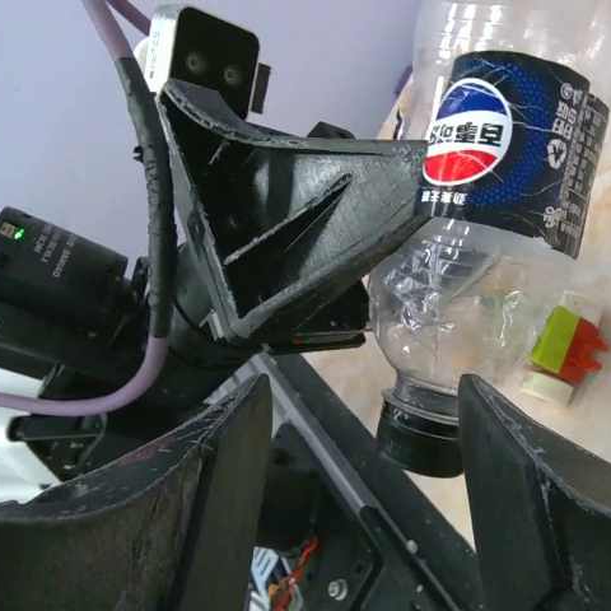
Operator: Copying the photo's arrangement of the black cap near (415, 439) and the bottle near (521, 60) onto a shelf, which side would the bottle near (521, 60) occupy, left or right?
Robot: right
Operator: Was the camera aimed too far left to have the bottle near (521, 60) centred?
Robot: yes
Operator: Which of the bottle near (521, 60) or the black label near (498, 172) would a wiper moving downward from the image's top border reach sooner?
Robot: the bottle
